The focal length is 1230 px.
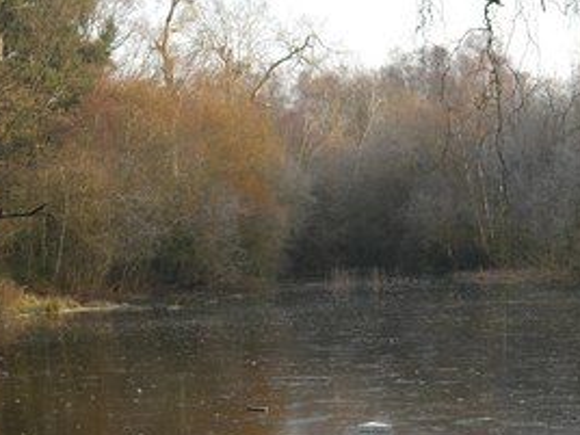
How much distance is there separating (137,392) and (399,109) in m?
33.7

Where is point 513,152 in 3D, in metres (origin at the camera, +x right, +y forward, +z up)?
(0.87, 4.89, 0.25)

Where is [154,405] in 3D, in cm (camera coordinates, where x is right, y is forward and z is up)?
(-172, 1544, -240)

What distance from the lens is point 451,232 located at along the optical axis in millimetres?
47555

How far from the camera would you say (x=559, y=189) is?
3506 centimetres

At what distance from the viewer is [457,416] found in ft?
46.1

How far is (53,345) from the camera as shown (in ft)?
79.7

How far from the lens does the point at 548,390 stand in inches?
632

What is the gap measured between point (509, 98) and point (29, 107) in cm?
3341

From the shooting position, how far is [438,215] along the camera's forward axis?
1874 inches

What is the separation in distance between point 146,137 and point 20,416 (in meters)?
25.2

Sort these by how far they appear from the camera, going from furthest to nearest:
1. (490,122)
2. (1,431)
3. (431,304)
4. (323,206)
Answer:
(323,206), (431,304), (1,431), (490,122)

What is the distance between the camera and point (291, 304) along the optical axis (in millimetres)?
35677

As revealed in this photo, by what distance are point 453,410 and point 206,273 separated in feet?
89.9

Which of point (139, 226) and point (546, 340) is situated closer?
point (546, 340)

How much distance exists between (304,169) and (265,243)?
789cm

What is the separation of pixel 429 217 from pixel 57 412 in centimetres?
3393

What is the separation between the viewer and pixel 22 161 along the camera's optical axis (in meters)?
36.8

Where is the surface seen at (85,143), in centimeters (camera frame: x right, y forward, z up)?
(-635, 3800, 228)

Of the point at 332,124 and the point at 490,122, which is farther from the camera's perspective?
the point at 332,124

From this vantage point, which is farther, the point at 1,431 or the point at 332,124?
the point at 332,124

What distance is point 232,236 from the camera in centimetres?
4168

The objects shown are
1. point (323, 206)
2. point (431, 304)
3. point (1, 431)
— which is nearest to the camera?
point (1, 431)
